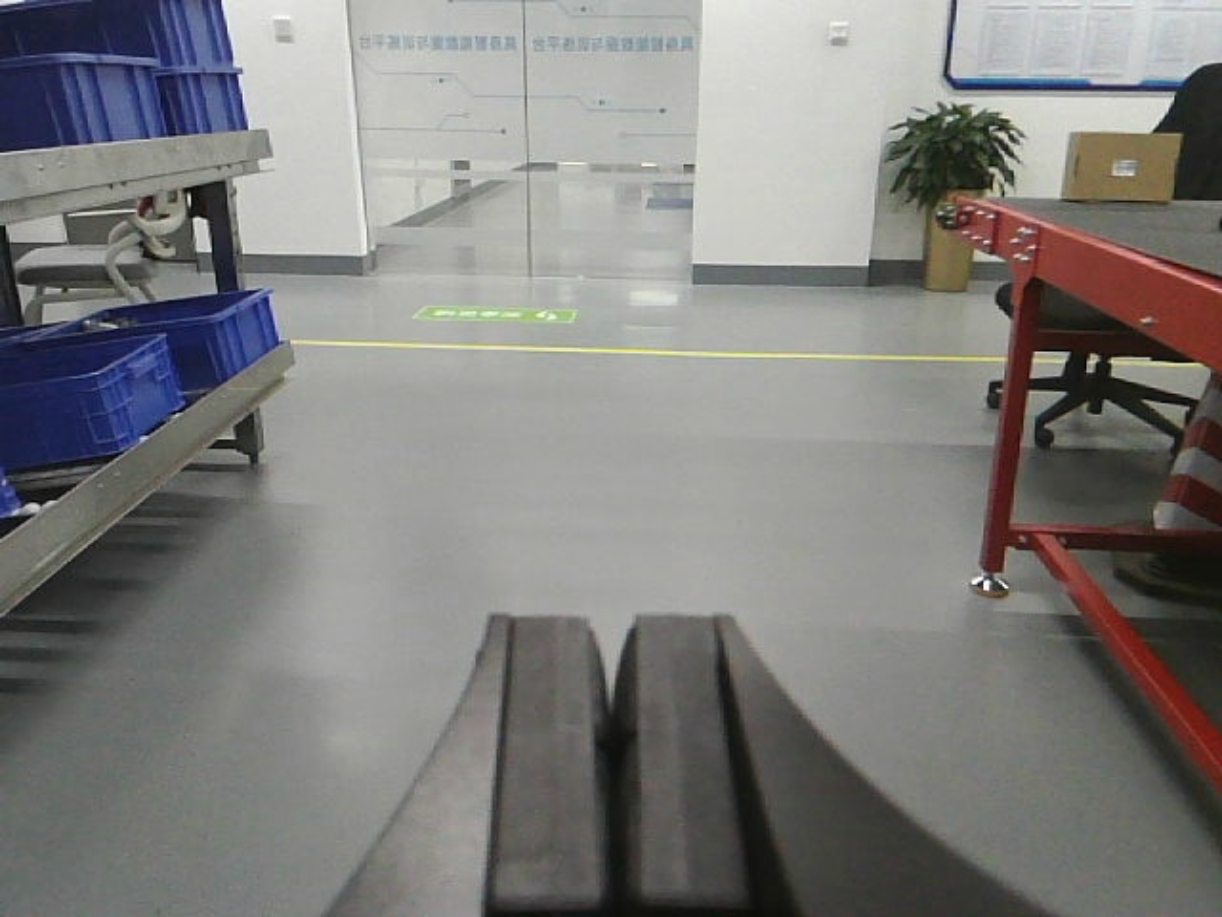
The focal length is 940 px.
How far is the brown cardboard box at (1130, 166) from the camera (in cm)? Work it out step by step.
True size ≈ 24.7 cm
Edge pixels: (1066, 165), (1175, 168)
Size in pixels = √((1175 − 1066)² + (168 − 165)²) = 109 px
Depth = focal length × true size / size in pixels = 940 × 24.7 / 109 = 213.0 cm
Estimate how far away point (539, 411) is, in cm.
314.0
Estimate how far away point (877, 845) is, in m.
0.07
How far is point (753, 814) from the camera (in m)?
0.08
